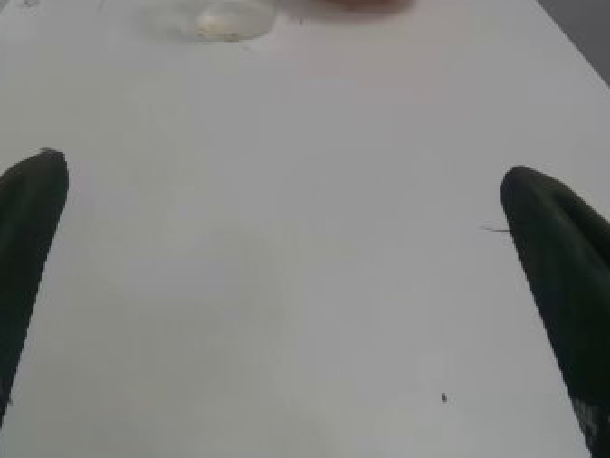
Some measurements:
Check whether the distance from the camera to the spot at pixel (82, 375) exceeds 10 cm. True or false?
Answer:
True
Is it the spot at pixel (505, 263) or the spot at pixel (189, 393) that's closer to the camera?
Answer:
The spot at pixel (189, 393)
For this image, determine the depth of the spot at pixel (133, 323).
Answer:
26.3 cm
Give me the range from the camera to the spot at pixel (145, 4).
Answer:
49.7 cm
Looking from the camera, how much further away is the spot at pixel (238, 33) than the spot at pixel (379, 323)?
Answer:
18.1 cm
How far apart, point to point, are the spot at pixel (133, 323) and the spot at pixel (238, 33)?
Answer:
28.3 cm
